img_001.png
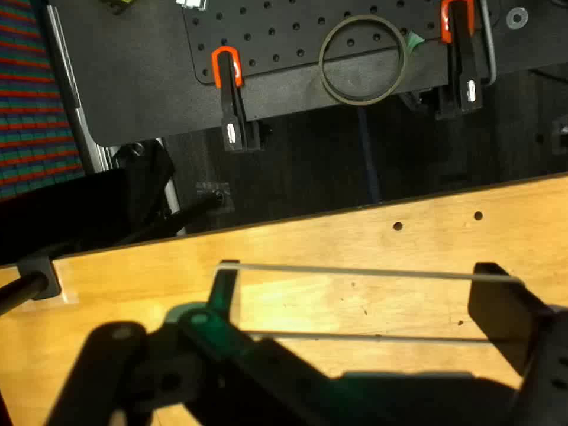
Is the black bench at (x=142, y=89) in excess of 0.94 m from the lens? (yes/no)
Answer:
no
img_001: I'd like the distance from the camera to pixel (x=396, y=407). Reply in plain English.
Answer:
I'd estimate 0.085 m.
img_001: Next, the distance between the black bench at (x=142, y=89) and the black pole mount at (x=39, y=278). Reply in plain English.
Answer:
Around 0.265 m, point to point.
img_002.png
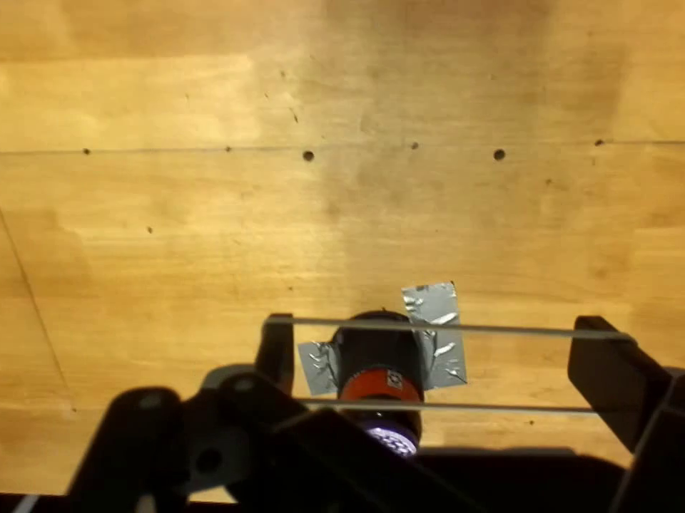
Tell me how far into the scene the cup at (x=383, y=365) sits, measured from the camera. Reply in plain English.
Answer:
Its depth is about 0.453 m.
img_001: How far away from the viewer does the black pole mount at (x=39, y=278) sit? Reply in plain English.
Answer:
0.526 m or so.
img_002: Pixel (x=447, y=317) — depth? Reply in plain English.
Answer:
Looks like 0.508 m.
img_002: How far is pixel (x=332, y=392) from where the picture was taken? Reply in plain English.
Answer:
Roughly 0.563 m from the viewpoint.
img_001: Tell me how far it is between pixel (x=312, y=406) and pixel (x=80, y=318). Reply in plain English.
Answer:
Roughly 0.552 m.
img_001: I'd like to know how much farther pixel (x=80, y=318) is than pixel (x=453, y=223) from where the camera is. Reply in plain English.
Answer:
Depth difference is 0.100 m.
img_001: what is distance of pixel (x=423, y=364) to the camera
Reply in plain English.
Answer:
That's 0.495 m.
